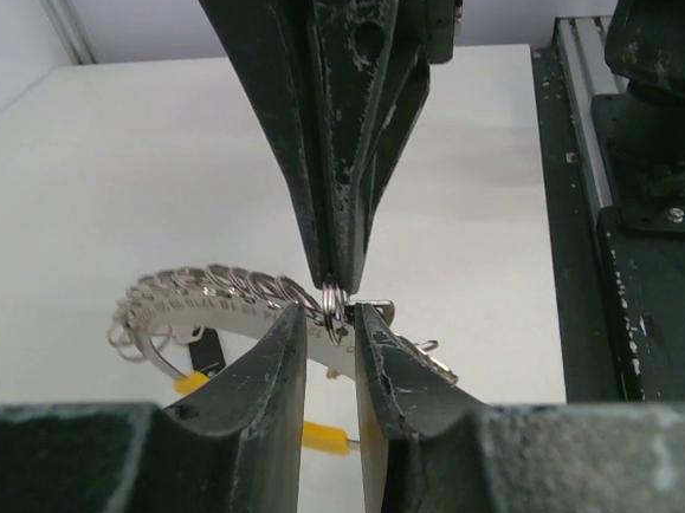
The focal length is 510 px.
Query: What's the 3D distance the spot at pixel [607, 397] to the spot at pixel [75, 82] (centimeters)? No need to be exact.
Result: Roughly 77 centimeters in a straight line.
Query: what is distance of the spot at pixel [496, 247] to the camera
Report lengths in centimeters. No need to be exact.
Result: 39 centimeters or so.
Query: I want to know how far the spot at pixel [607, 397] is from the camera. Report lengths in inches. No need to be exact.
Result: It's roughly 12 inches from the lens.
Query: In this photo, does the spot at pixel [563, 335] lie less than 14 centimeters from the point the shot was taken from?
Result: No
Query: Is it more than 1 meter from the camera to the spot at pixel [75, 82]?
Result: No
